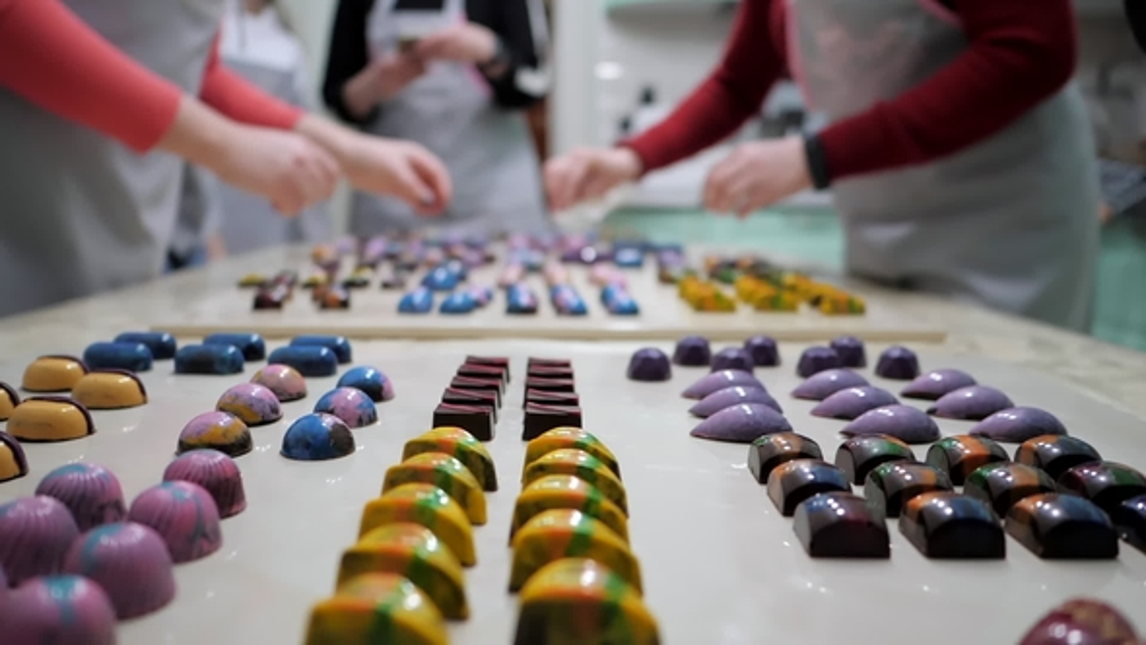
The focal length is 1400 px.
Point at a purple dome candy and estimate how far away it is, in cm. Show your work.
Position in the image: (125, 566)
Edge pixels: (80, 537), (173, 597)
Size in pixels = √((173 - 80)² + (597 - 537)²) = 111 px
Actual size ≈ 2.7 cm
Depth = focal length · actual size / size in pixels = 1400 · 2.7 / 111 = 34.1 cm
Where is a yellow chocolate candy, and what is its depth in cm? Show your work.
Position in the image: (570, 544)
Edge pixels: (513, 543), (632, 552)
Size in pixels = √((632 - 513)² + (552 - 543)²) = 119 px
Actual size ≈ 3.0 cm
Depth = focal length · actual size / size in pixels = 1400 · 3.0 / 119 = 35.3 cm
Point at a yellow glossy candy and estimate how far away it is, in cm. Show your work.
Position in the image: (410, 564)
Edge pixels: (358, 541), (465, 587)
Size in pixels = √((465 - 358)² + (587 - 541)²) = 116 px
Actual size ≈ 2.8 cm
Depth = focal length · actual size / size in pixels = 1400 · 2.8 / 116 = 33.8 cm
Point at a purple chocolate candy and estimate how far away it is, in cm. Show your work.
Position in the image: (742, 424)
Edge pixels: (692, 430), (787, 420)
Size in pixels = √((787 - 692)² + (430 - 420)²) = 96 px
Actual size ≈ 3.4 cm
Depth = focal length · actual size / size in pixels = 1400 · 3.4 / 96 = 49.6 cm
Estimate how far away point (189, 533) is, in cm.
37.2
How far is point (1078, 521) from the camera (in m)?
0.377
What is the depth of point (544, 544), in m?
0.349
